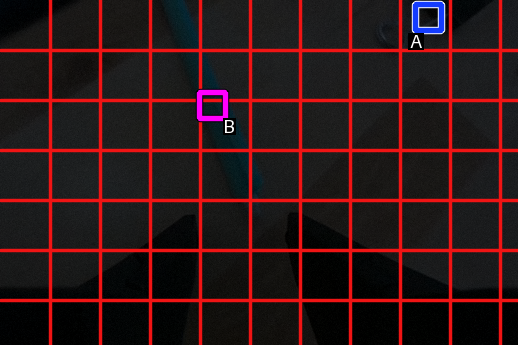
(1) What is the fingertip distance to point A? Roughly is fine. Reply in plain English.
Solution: Around 0.15 m to point A.
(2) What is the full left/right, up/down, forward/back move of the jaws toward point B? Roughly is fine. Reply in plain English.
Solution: It's 0.01 m to the left, 0.04 m up and 0.02 m forward.
